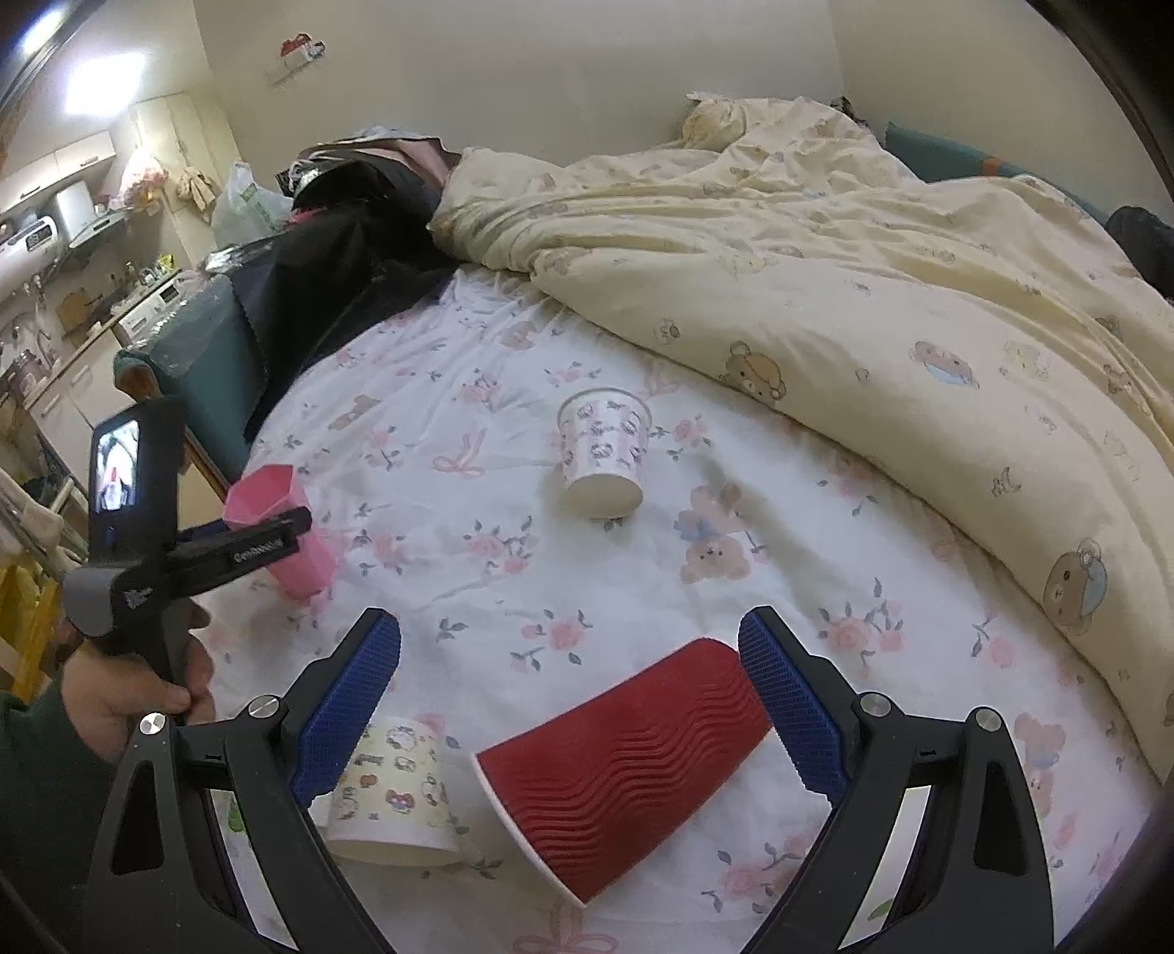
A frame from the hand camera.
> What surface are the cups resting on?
They are resting on a bed with a white floral sheet.
> I need the actual distance from the cream duvet at (881, 293) to the red ribbed cup at (624, 756), not the on-screen one. A rough figure will do. Use a full sentence.
The estimated distance from the red ribbed cup at (624, 756) to the cream duvet at (881, 293) is 0.40 m.
> I need the width of the white patterned cup at (604, 450). A rough figure will do. Use a full sentence.
The white patterned cup at (604, 450) is roughly 0.06 m across.
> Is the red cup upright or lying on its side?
Lying on its side
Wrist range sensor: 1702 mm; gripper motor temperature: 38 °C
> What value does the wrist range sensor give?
The wrist range sensor reads 1702 mm.
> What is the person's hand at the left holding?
The hand is holding a black hand-held gripper with a small screen on it.
> quick check: the white patterned cup at (604, 450) or the red ribbed cup at (624, 756) closer to cam? Use a full sentence.
Of the white patterned cup at (604, 450) and the red ribbed cup at (624, 756), the one in front from the camera's view is the red ribbed cup.
